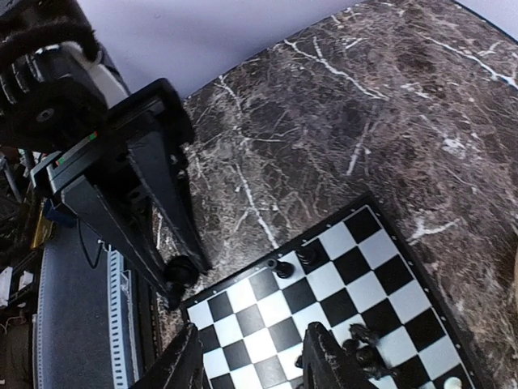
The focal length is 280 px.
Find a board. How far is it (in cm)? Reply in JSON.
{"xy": [252, 318], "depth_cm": 28.9}
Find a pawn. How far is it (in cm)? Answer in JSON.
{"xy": [283, 269], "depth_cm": 29.0}
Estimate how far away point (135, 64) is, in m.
0.550
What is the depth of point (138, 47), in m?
0.516
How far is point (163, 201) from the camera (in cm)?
13.3
